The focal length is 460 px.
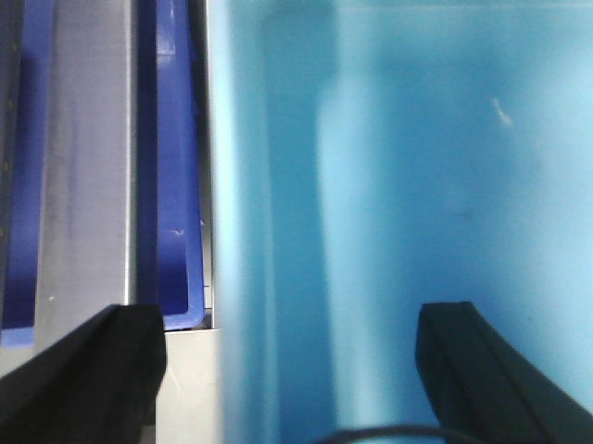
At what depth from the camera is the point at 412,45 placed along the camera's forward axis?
210 mm

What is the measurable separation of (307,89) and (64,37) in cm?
11.2

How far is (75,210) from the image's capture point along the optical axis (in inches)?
7.66

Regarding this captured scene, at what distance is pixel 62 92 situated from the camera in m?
0.205

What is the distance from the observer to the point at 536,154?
20.7 centimetres

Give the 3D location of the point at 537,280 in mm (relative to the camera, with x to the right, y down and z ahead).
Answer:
(110, 34, 200)

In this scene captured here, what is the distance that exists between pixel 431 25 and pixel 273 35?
0.072 m

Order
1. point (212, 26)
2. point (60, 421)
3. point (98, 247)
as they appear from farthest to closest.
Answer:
point (98, 247) → point (212, 26) → point (60, 421)

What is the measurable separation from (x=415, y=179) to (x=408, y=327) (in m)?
0.065

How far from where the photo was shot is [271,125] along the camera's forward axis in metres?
0.211

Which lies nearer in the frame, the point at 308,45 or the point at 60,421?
the point at 60,421

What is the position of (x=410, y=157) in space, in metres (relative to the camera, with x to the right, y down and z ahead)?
(0.056, -0.020, 0.206)

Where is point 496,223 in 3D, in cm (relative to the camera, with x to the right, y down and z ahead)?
(9.3, 0.9, 20.3)

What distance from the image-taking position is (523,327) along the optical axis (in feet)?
0.652

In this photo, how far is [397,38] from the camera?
21.1 centimetres

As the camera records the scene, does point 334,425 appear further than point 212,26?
Yes

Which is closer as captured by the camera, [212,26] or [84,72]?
[212,26]

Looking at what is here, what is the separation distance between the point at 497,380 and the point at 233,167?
9.5cm

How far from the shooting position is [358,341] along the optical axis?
0.201 meters

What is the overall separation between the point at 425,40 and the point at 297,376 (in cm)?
16.3

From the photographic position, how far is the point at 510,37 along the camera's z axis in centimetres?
21.3

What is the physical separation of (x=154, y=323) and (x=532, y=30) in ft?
0.684

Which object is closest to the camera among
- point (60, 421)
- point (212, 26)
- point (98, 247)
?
point (60, 421)
